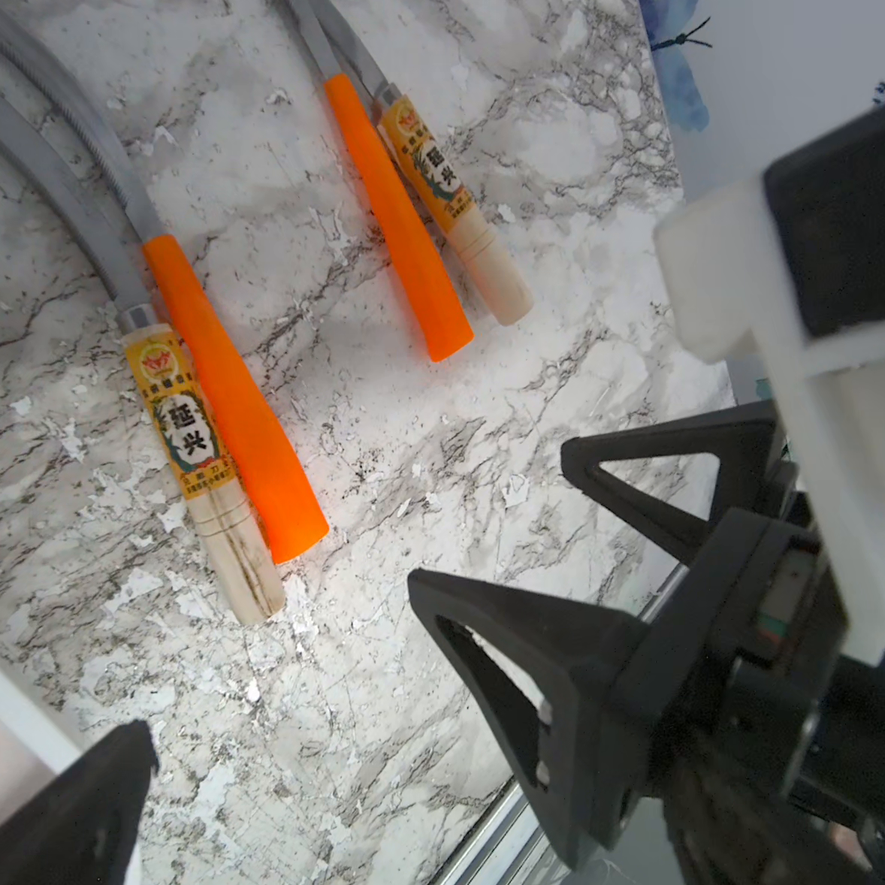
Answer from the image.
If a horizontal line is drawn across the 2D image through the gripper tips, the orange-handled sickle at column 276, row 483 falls above it.
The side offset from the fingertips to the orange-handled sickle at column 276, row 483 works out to 5 cm left.
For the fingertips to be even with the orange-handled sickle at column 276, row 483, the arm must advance 14 cm.
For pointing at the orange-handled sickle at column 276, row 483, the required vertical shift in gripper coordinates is down.
